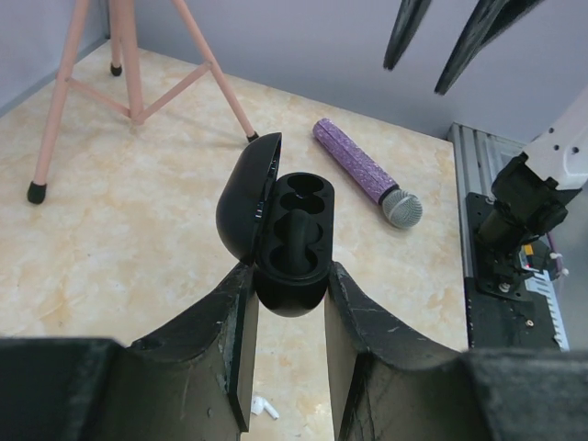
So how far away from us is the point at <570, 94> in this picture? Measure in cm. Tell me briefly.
The point at <570, 94> sits about 72.3 cm away.
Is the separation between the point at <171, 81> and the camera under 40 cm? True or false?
false
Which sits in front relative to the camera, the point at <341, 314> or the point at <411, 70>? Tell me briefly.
the point at <341, 314>
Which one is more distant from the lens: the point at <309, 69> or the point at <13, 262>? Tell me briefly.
I'd go with the point at <309, 69>.
